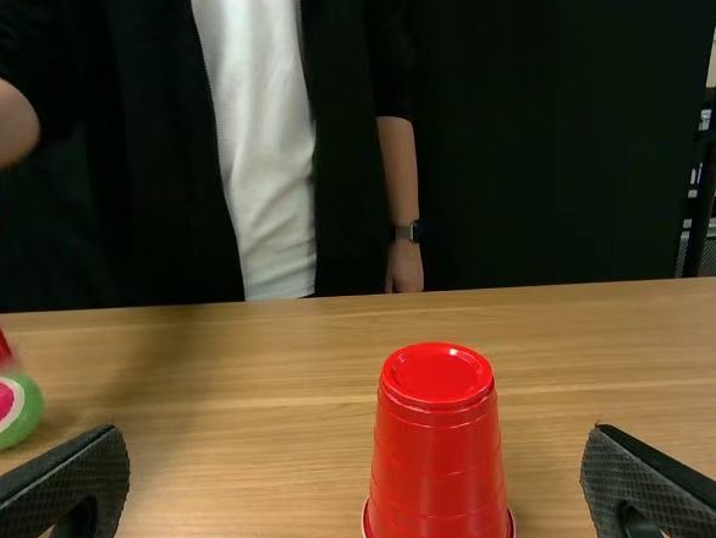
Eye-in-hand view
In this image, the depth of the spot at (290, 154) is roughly 62.9 centimetres.
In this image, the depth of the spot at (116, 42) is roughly 56.4 centimetres.
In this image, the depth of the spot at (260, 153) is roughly 62.1 centimetres.
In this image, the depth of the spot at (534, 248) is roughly 89.4 centimetres.
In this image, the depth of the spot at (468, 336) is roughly 52.3 centimetres.
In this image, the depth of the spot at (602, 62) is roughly 80.6 centimetres.
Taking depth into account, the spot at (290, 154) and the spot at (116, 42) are 24.2 centimetres apart.
